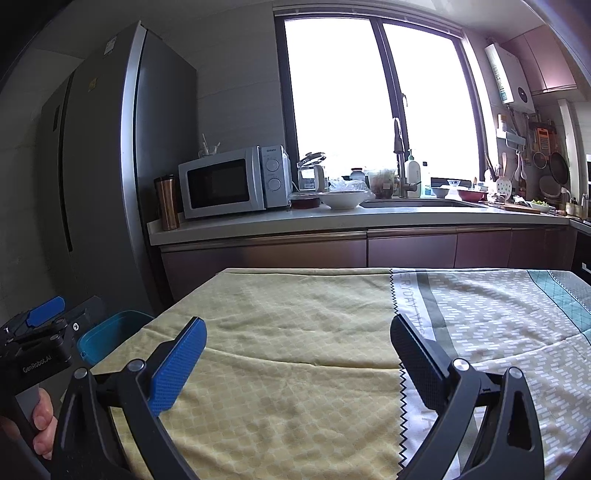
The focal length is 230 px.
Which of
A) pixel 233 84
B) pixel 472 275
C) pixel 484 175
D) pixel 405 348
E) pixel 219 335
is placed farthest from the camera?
pixel 484 175

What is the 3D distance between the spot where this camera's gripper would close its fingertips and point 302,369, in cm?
12.5

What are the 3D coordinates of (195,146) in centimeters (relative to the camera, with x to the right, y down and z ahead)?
(-56.0, -60.3, 105.6)

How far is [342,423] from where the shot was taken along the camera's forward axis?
0.15m

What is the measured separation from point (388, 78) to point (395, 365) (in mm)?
1543

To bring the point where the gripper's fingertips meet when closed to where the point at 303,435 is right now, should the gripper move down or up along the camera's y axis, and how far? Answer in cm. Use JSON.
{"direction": "down", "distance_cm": 11.2}

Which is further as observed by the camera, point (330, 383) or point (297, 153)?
point (297, 153)

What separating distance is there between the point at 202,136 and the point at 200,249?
791 millimetres

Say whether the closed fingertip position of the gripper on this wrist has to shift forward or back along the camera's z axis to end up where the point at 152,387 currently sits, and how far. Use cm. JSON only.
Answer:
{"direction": "back", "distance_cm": 7.0}

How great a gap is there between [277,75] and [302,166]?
1.954ft

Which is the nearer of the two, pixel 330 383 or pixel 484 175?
pixel 330 383

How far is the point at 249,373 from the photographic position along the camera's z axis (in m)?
0.22

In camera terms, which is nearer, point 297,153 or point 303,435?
point 303,435

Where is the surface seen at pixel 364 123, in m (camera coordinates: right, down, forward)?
(0.396, -0.784, 1.134)

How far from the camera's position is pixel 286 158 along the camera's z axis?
868 mm

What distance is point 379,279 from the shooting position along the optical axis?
1.306 feet

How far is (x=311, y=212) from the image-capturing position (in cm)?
73.4

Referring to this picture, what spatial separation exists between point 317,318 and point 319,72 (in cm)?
141.5

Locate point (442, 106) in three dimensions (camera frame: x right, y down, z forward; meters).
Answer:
(0.978, -1.008, 1.041)

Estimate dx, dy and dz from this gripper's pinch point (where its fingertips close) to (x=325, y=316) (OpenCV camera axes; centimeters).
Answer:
(3.9, 4.9, 18.7)

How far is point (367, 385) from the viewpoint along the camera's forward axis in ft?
0.62

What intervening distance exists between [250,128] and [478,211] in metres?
1.14

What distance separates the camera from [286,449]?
132 mm

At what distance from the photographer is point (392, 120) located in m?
1.11

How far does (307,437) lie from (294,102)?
1.45 metres

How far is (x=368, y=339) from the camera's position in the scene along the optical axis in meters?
0.26

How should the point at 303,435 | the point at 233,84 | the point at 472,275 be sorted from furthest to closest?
the point at 233,84 → the point at 472,275 → the point at 303,435
